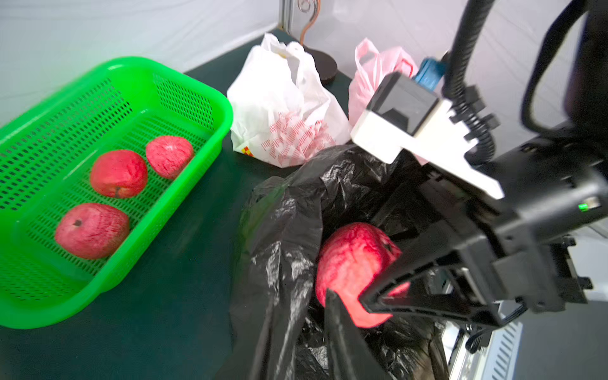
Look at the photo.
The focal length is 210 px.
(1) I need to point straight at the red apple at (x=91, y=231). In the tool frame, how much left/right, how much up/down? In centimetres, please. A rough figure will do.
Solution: left 28 cm / down 9 cm
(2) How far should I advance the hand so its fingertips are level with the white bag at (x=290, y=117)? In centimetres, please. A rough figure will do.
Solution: 33 cm
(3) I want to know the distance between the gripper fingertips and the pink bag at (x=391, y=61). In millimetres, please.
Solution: 448 mm
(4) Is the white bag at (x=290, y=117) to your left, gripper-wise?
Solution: yes
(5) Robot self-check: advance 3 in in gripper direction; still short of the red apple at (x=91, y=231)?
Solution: yes
